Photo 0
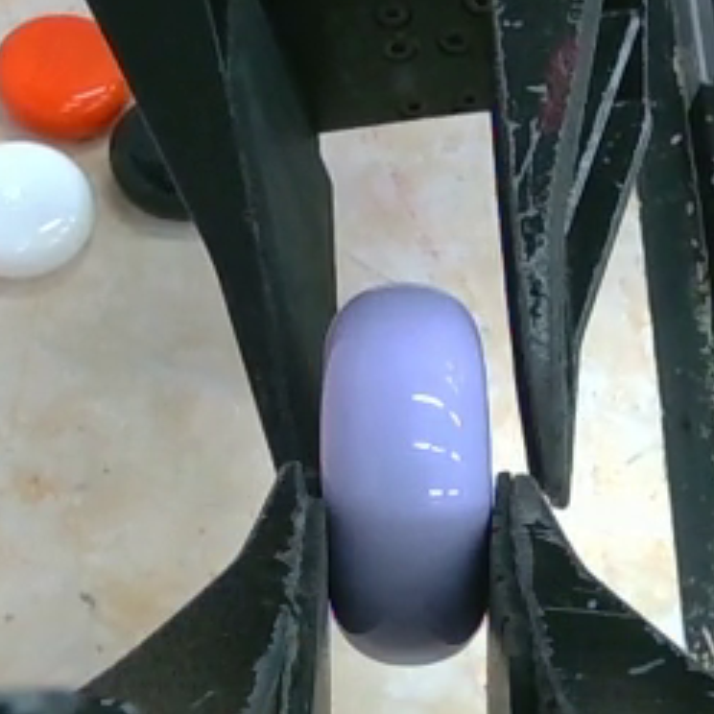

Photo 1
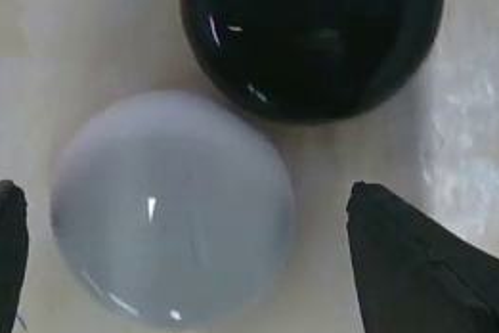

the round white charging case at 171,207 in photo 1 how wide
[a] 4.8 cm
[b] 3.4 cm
a

